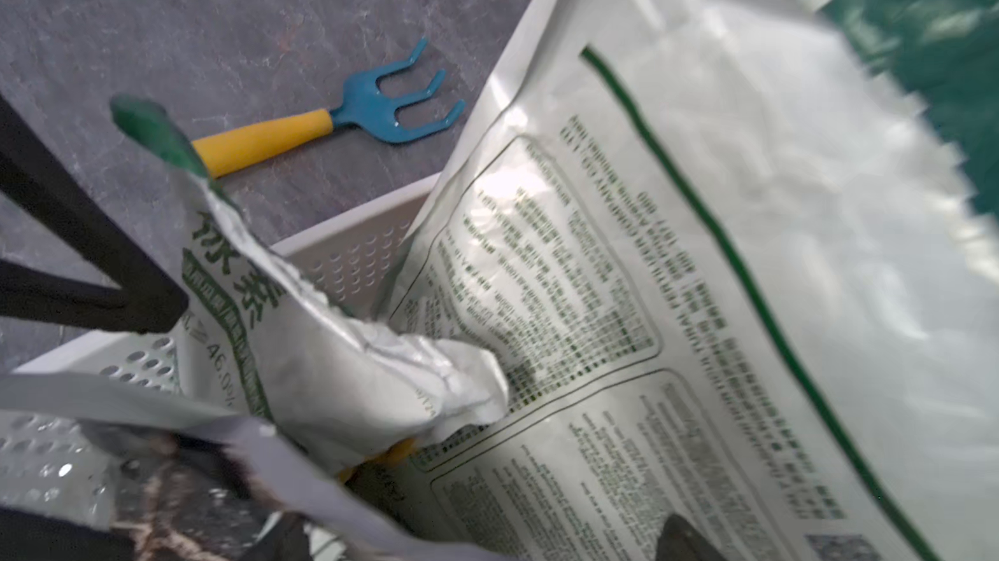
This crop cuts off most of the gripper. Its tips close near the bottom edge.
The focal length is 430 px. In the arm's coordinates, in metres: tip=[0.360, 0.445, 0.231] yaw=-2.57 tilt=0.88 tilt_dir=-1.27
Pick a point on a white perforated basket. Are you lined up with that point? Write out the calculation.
White perforated basket: pixel (2, 457)
Spot straight below the gripper: (382, 500)
Error right in the picture ≈ -0.171 m
Error up in the picture ≈ 0.019 m
Picture right, in the arm's axes = (cos(yaw), sin(yaw)) = (cos(-2.57), sin(-2.57)) = (-0.841, -0.541)
Picture up, in the arm's axes = (-sin(yaw), cos(yaw)) = (0.541, -0.841)
Move = error right × picture right + error up × picture up = -0.171 × (-0.841, -0.541) + 0.019 × (0.541, -0.841) = (0.154, 0.077) m
Target = tip + move = (0.360, 0.445) + (0.154, 0.077) = (0.514, 0.522) m
Distance to move = √(0.154² + 0.077²) = 0.172 m
Lined up (within 0.02 m)? 0.172 ≥ 0.02, so no
